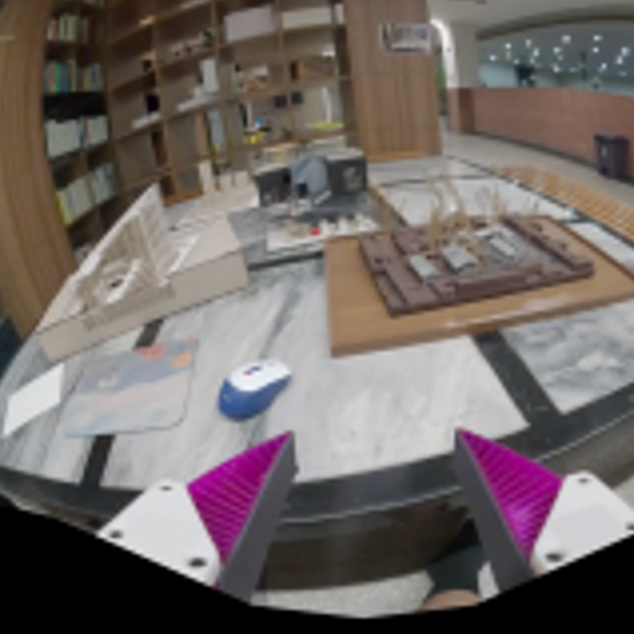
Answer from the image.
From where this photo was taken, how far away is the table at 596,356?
Roughly 376 millimetres.
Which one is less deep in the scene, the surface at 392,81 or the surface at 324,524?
The surface at 324,524.
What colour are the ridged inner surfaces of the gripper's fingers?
Magenta or bright purple
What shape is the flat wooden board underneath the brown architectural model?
Rectangular
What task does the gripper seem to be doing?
It seems to be reaching for the computer mouse, perhaps to move it onto the mouse pad.
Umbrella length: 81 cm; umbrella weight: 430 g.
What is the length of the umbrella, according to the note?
81 cm
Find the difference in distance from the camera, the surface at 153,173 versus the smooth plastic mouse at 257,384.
Roughly 2687 millimetres.
